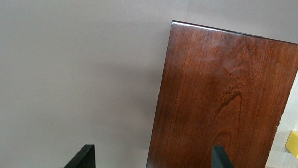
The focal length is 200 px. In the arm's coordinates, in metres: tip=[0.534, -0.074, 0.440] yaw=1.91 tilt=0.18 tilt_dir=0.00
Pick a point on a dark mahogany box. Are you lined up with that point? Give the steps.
Dark mahogany box: pixel (225, 104)
Spot straight below the gripper: (167, 76)
Offset right in the picture ≈ 0.116 m
Offset up in the picture ≈ -0.059 m
Picture right, in the arm's axes = (cos(yaw), sin(yaw)) = (cos(1.91), sin(1.91)) = (-0.333, 0.943)
Picture up, in the arm's axes = (-sin(yaw), cos(yaw)) = (-0.943, -0.333)
Move = offset right · picture right + offset up · picture up = 0.116 · (-0.333, 0.943) + (-0.059) · (-0.943, -0.333) = (0.017, 0.129) m
New position = tip + move = (0.534, -0.074) + (0.017, 0.129) = (0.551, 0.055) m
Length of the move = √(0.017² + 0.129²) = 0.130 m
Lined up (within 0.02 m)? 0.130 ≥ 0.02, so no
